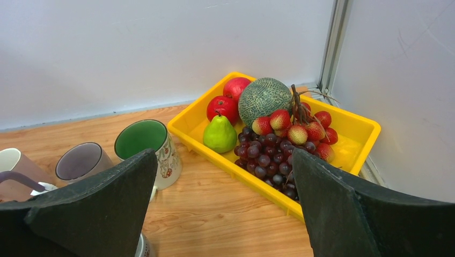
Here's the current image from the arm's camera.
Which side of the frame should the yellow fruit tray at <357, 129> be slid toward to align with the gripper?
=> Left
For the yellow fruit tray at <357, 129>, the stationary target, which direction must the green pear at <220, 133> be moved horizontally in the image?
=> Right
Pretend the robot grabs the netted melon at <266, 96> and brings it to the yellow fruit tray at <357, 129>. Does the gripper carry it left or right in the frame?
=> Right
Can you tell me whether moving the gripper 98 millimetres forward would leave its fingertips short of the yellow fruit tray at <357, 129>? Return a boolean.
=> True
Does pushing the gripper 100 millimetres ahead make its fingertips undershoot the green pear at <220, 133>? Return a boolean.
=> True
